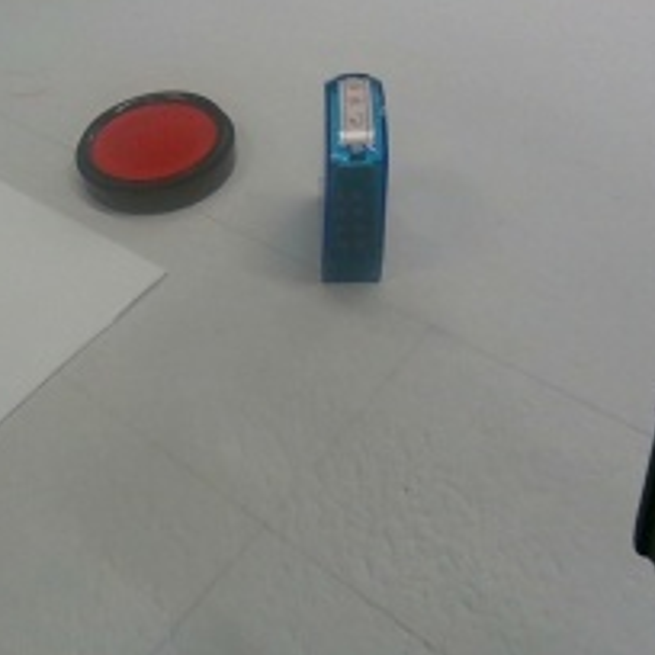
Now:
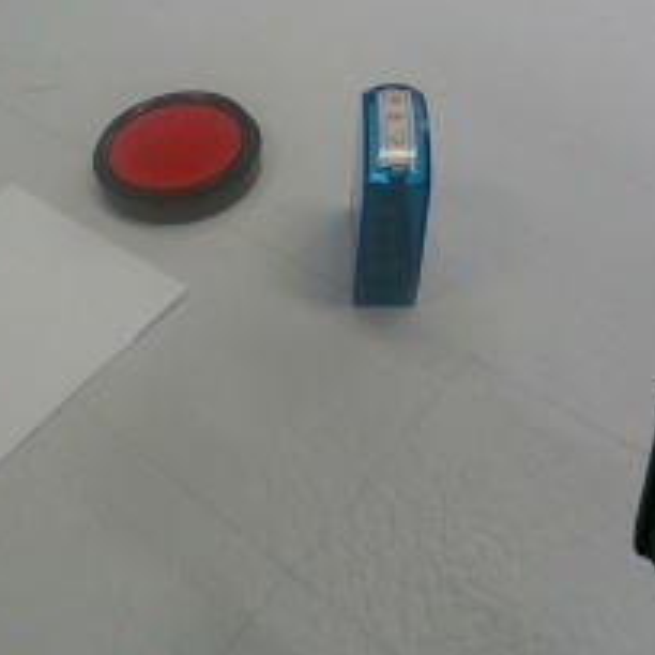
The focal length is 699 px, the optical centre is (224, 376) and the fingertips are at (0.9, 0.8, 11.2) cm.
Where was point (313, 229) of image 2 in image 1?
[284, 215]
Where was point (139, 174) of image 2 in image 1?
[119, 168]
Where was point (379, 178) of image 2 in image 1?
[340, 157]
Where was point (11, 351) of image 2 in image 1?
out of view
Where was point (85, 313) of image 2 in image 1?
[68, 296]
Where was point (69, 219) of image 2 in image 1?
[52, 212]
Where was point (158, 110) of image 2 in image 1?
[138, 109]
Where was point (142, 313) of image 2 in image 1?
[123, 294]
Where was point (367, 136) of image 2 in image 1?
[329, 119]
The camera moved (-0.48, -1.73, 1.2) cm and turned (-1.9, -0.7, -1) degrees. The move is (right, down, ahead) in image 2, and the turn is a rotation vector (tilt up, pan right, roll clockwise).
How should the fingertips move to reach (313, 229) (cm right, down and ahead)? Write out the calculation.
Match in image 1: (284, 215)
Lens distortion: small
Without the rotation = (284, 215) rotated by (1.9, 0.7, 1) degrees = (296, 191)
Parallax in y = 191 − 229 = -38 px
Pixels from centre = 191 − 376 = -185 px
Depth = (focal length × move down − pixels from centre × move ahead) / parallax = (699 × (-1.73) − (-185) × 1.2) / (-38) = (-1209.27 − (-222)) / (-38) = -987.27 / (-38) = 26.0 cm
Right of the camera = (x − centre x) × depth / focal length = (313 − 224) × 26.0 / 699 = 3.3 cm
Down from the camera = (y − centre y) × depth / focal length = (229 − 376) × 26.0 / 699 = -5.5 cm
Offset = (right, down, depth) − fingertips = (3.3, -5.5, 26.0) − (0.9, 0.8, 11.2) = (2.4, -6.3, 14.8) cm
Would closing now pinch that exact spot? no
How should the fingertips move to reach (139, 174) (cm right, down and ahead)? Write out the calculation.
Match in image 1: (119, 168)
Lens distortion: small
Without the rotation = (119, 168) rotated by (1.9, 0.7, 1) degrees = (131, 141)
Parallax in y = 141 − 174 = -33 px
Pixels from centre = 141 − 376 = -235 px
Depth = (focal length × move down − pixels from centre × move ahead) / parallax = (699 × (-1.73) − (-235) × 1.2) / (-33) = (-1209.27 − (-282)) / (-33) = -927.27 / (-33) = 28.1 cm
Right of the camera = (x − centre x) × depth / focal length = (139 − 224) × 28.1 / 699 = -3.4 cm
Down from the camera = (y − centre y) × depth / focal length = (174 − 376) × 28.1 / 699 = -8.1 cm
Offset = (right, down, depth) − fingertips = (-3.4, -8.1, 28.1) − (0.9, 0.8, 11.2) = (-4.3, -8.9, 16.9) cm
Would closing now pinch that exact spot? no
